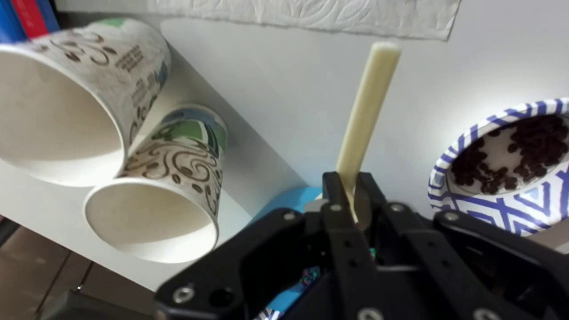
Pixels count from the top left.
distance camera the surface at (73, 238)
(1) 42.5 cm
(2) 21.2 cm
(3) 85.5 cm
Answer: 1
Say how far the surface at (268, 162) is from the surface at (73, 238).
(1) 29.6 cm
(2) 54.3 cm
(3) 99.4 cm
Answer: 1
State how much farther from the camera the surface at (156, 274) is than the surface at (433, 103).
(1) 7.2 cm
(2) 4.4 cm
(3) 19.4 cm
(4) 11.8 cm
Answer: 3
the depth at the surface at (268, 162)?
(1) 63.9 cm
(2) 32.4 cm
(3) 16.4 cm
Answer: 2
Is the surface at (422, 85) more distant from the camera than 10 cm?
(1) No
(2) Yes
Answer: 2
